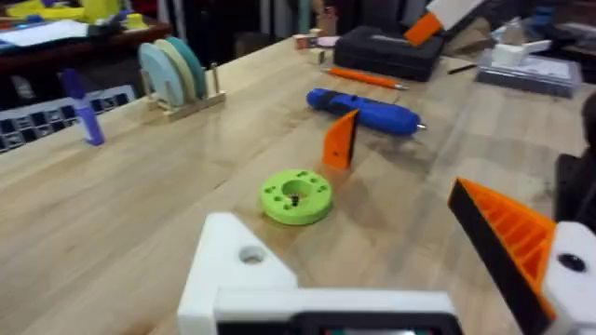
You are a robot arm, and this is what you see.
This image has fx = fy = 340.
From the lens, the surface at (484,282) is about 34.0 cm away.
From the lens, the surface at (545,64) is about 76.7 cm away.
From the lens, the surface at (41,237) is about 37.9 cm away.
From the lens, the surface at (232,127) is about 58.3 cm away.
